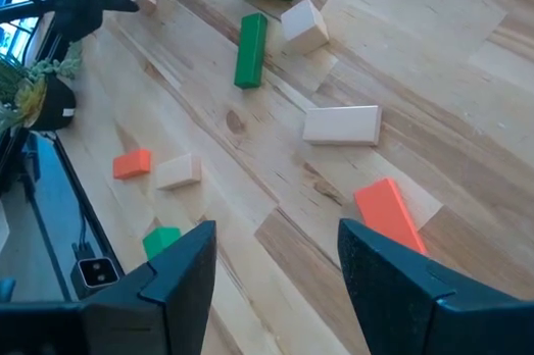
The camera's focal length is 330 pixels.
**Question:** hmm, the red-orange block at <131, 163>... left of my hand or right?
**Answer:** Hmm, left.

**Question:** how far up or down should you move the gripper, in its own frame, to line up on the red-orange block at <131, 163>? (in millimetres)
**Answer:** Shift 81 millimeters down.

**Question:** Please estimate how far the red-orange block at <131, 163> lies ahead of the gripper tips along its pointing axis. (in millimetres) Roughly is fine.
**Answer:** I'd say 319 millimeters.

